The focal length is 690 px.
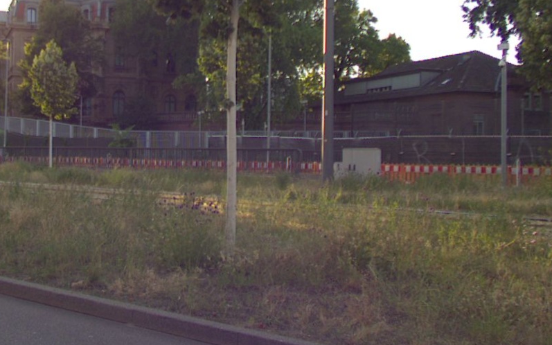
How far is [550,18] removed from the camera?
66.1 feet

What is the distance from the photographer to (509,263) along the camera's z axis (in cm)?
816

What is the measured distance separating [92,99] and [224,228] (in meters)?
65.7

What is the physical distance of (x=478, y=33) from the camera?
151 feet

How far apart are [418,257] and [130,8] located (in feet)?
228

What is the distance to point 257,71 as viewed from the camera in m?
24.0

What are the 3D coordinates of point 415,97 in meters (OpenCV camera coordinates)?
(12.21, -6.68, 66.25)

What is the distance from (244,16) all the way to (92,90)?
63.8 metres

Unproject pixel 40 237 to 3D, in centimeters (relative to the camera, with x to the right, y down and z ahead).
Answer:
(-328, 91, 934)

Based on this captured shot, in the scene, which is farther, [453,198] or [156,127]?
[156,127]

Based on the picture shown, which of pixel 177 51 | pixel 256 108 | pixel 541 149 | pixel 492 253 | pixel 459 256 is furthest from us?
pixel 177 51

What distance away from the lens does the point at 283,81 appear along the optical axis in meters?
56.5

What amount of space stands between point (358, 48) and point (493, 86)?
61.9 feet

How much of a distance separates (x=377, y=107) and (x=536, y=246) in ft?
208

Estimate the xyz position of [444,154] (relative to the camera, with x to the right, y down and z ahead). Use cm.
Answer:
(808, -95, 3685)

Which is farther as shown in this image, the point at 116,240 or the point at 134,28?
the point at 134,28

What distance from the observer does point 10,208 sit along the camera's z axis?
10.9 meters

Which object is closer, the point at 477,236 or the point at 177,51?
the point at 477,236

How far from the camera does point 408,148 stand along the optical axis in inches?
1482

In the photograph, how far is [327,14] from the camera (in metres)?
22.5

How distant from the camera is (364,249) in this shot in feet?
25.5

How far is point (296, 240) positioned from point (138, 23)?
223 feet

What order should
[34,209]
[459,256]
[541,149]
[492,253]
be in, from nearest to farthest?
[459,256] < [492,253] < [34,209] < [541,149]
